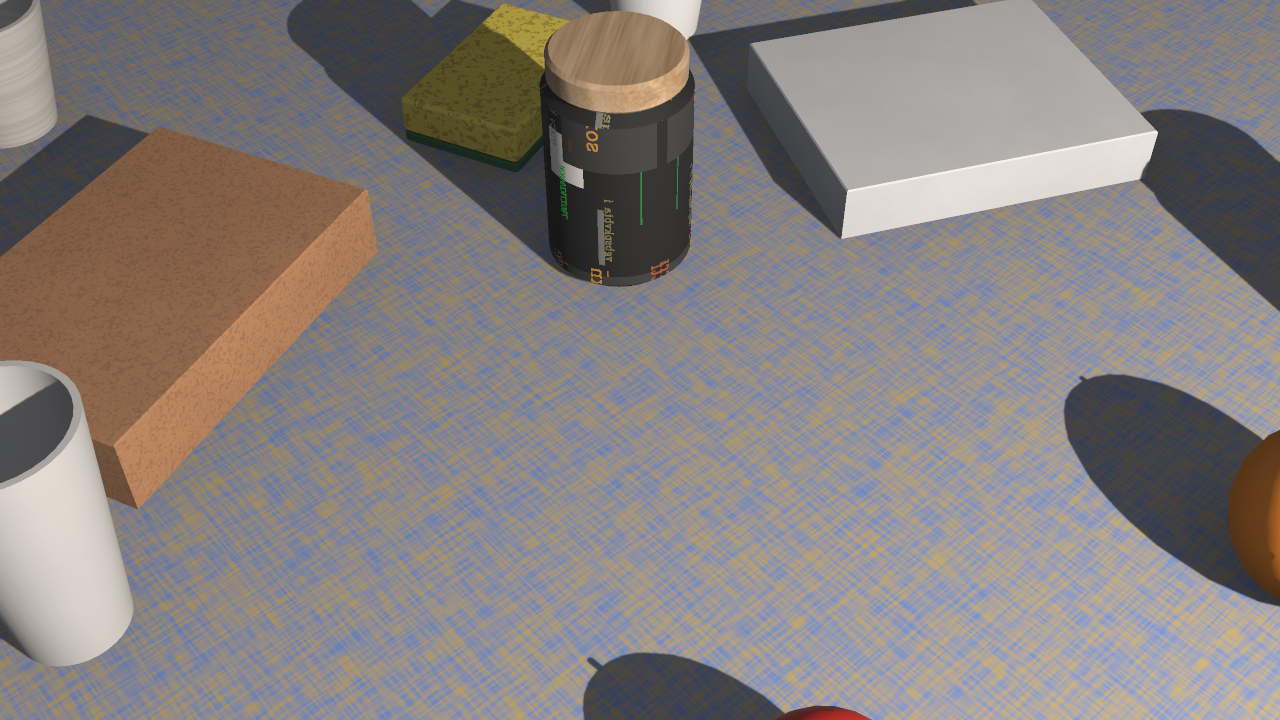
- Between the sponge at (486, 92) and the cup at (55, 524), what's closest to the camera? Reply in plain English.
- The cup is nearer.
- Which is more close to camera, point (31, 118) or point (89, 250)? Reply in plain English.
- The closer one is point (89, 250).
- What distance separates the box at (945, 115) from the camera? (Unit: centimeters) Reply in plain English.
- Its depth is about 77.7 centimeters.
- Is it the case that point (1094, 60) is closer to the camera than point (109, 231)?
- no
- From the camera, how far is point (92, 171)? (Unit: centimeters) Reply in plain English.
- It's 79.7 centimeters away.
